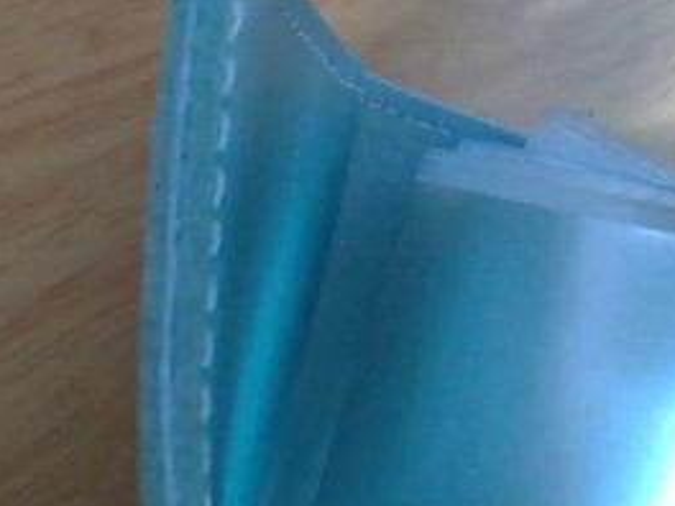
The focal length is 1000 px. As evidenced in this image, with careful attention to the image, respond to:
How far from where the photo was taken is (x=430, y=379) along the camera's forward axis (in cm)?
11.0

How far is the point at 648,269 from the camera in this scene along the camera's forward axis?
0.097 meters

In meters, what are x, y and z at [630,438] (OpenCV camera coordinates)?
(0.027, 0.018, 0.098)

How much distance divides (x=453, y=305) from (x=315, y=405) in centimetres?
2.0

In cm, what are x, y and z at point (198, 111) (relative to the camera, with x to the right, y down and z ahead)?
(-1.2, -1.2, 8.6)

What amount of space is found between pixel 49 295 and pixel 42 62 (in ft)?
0.071

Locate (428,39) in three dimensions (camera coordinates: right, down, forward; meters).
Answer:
(0.010, -0.024, 0.117)

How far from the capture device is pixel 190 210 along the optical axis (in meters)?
0.085

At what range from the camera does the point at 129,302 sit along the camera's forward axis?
9.8 centimetres

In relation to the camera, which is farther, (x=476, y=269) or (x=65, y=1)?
(x=476, y=269)

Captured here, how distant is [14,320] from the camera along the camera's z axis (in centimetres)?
9.0

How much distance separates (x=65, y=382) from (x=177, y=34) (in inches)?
1.38

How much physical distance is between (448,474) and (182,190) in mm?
44

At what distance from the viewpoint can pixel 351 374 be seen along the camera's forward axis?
11.5cm

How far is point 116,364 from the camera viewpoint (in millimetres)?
99

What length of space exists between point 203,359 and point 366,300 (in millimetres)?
36

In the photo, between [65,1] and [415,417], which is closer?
[65,1]

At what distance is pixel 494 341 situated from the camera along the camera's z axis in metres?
0.106

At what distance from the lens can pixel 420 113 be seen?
0.118 m

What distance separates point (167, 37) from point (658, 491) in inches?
2.44
